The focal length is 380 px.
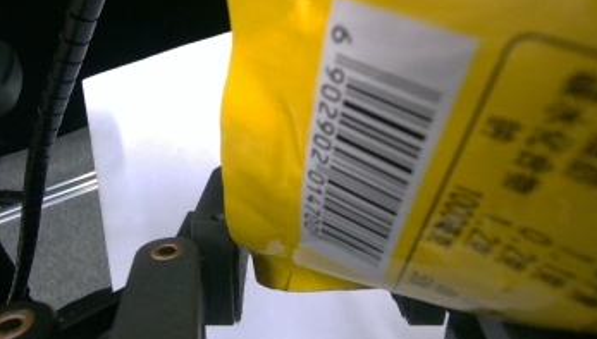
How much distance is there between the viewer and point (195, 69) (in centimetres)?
35.0

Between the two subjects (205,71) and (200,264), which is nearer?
(200,264)

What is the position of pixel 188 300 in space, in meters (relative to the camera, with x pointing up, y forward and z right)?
(-0.021, 0.059, -0.018)

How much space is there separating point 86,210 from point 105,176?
0.942m

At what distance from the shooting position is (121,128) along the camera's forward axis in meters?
0.304

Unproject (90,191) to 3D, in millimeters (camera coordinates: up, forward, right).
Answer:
(-69, 1120, -644)

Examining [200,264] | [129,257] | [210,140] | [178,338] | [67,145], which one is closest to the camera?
[178,338]

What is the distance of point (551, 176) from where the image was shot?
0.043 metres

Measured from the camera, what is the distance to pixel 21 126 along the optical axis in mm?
1066

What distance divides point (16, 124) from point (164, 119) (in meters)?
1.043

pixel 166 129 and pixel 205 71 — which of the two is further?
pixel 205 71

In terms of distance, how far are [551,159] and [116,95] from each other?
0.357 m

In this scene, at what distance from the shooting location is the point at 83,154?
122.8 cm

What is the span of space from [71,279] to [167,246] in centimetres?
105.1

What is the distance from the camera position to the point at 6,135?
42.17 inches

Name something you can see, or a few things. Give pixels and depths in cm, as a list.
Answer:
- barcode (381,128): 4.9 cm

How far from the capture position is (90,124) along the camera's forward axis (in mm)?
309

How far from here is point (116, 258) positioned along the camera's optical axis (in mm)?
224
